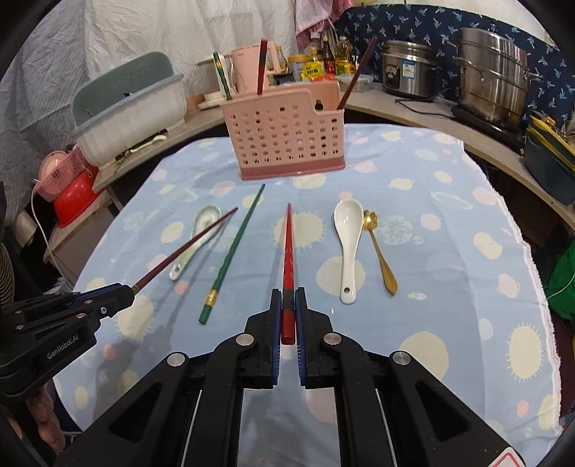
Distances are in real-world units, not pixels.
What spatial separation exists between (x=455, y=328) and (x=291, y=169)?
13.01 inches

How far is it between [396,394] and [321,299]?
165 mm

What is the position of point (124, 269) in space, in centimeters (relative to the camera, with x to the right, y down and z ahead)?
(-25.9, 4.4, 28.0)

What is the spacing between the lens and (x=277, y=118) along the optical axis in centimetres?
29.4

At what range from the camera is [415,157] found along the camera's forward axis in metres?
0.351

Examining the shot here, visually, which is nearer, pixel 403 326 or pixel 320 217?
pixel 403 326

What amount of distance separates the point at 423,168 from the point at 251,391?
0.406 metres

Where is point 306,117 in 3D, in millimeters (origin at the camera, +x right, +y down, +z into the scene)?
(25, -184, 295)

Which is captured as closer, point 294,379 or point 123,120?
point 294,379

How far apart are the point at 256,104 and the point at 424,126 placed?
0.458m

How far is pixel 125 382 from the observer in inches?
6.30

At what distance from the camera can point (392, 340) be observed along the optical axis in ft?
0.555

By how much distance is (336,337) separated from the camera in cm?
7.3

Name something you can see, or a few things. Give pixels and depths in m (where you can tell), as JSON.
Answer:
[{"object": "large spoon", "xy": [347, 247], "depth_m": 0.248}, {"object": "gold metal spoon", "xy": [380, 255], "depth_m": 0.234}, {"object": "pink perforated plastic holder", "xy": [283, 143], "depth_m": 0.328}, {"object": "bright-red chopstick", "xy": [287, 244]}]

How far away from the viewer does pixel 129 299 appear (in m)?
0.148

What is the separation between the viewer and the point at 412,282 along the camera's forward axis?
20.3 centimetres

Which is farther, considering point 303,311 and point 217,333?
point 217,333

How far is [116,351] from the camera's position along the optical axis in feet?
0.610
